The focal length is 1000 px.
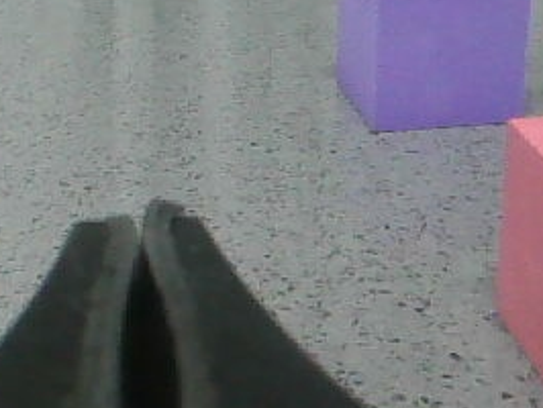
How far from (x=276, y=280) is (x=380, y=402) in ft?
0.201

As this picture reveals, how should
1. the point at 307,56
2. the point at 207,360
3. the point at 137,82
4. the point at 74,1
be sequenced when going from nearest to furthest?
1. the point at 207,360
2. the point at 137,82
3. the point at 307,56
4. the point at 74,1

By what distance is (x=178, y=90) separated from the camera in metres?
0.461

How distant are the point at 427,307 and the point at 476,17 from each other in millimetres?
144

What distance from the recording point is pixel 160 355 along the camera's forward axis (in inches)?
3.84

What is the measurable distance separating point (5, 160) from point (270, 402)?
0.332 metres

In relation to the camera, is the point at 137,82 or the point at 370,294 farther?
the point at 137,82

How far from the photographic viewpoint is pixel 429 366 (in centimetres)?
28.1

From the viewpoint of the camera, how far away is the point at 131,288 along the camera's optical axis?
4.09 inches

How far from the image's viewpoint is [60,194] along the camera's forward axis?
36.7 cm

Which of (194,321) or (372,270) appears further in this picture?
(372,270)

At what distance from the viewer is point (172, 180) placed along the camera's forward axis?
14.85 inches

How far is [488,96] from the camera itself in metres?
0.418

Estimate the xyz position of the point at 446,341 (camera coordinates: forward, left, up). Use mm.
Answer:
(290, -46, -36)

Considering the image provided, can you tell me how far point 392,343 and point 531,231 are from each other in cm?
4.9

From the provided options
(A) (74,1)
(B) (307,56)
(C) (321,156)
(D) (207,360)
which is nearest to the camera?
(D) (207,360)

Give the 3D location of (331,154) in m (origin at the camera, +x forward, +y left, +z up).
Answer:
(0.399, -0.023, 0.020)

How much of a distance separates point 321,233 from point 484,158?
0.285ft

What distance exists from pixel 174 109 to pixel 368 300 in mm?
165

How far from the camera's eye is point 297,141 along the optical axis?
0.409 meters

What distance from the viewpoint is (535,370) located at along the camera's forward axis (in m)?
0.280

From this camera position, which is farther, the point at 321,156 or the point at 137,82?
the point at 137,82

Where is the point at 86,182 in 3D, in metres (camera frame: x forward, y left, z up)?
(0.375, 0.069, 0.007)
